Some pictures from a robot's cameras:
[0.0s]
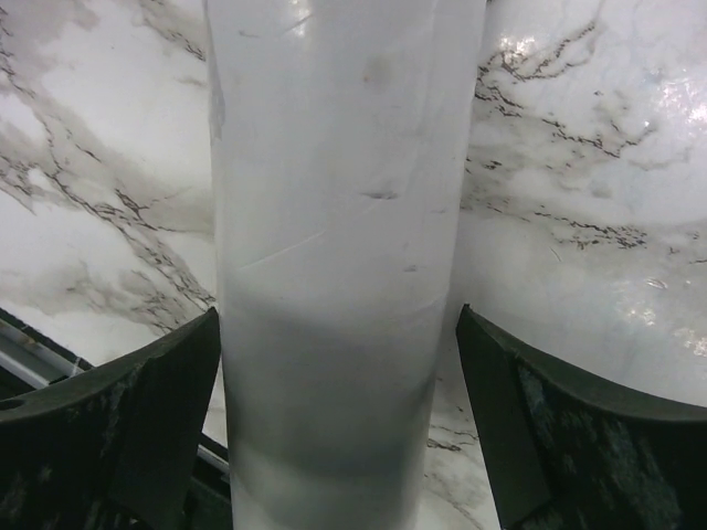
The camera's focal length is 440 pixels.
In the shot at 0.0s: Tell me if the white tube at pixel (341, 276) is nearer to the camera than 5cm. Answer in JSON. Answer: {"estimate": false}
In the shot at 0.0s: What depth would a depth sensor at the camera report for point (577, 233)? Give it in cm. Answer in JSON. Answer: {"estimate_cm": 13.1}
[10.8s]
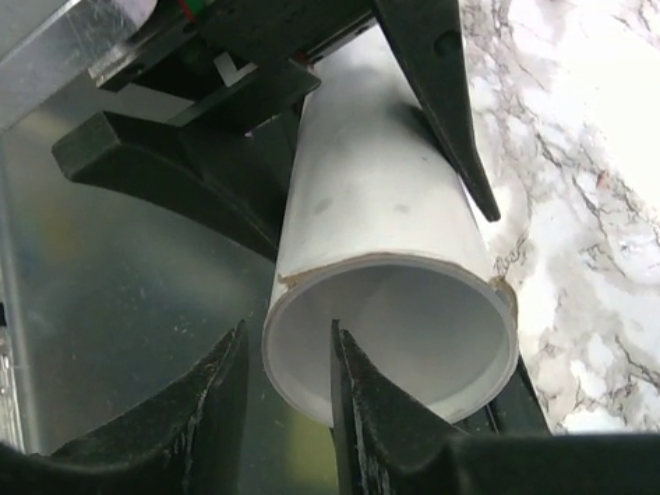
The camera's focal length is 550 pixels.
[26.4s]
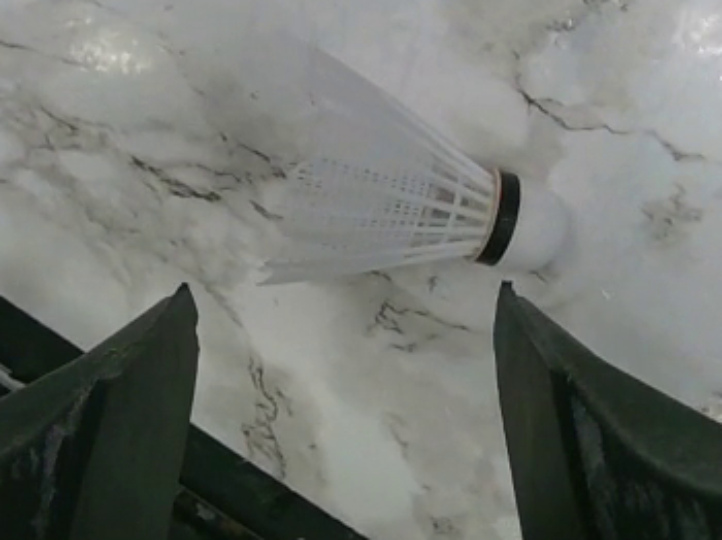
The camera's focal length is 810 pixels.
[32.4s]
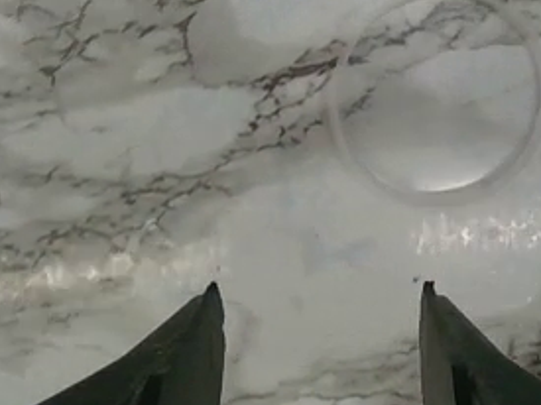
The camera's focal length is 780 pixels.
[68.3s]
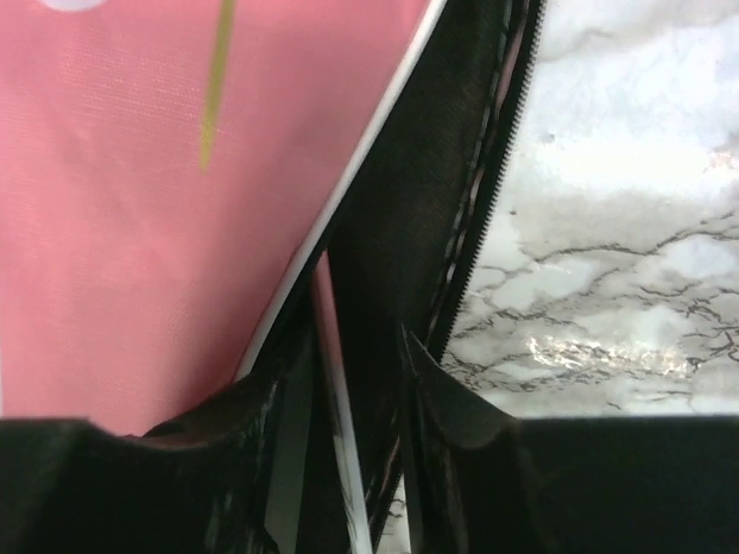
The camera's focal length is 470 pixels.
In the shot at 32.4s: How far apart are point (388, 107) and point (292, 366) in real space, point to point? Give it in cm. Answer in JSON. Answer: {"estimate_cm": 9.1}
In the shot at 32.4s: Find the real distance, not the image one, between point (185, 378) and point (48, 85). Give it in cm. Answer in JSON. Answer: {"estimate_cm": 14.2}
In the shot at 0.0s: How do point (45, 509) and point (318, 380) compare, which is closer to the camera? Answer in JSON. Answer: {"estimate": "point (45, 509)"}
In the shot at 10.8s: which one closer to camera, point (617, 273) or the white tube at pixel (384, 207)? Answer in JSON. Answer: {"estimate": "white tube at pixel (384, 207)"}
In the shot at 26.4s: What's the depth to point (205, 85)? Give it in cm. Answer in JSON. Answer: {"estimate_cm": 24.1}
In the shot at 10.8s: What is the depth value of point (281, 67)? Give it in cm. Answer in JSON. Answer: {"estimate_cm": 18.1}
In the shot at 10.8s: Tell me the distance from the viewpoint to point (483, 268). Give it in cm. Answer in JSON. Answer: {"estimate_cm": 13.2}
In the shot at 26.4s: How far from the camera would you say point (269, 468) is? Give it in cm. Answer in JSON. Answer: {"estimate_cm": 27.2}
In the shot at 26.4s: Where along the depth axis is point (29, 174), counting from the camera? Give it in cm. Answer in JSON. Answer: {"estimate_cm": 25.9}
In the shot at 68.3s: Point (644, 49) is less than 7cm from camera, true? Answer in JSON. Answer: {"estimate": false}
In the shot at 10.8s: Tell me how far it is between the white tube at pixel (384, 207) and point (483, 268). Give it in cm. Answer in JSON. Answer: {"estimate_cm": 2.9}
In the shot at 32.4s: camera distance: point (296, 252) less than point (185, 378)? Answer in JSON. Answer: {"estimate": false}
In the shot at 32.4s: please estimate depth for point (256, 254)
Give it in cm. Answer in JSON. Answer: {"estimate_cm": 24.6}
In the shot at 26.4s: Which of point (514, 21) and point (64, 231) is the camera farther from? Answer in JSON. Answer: {"estimate": "point (64, 231)"}
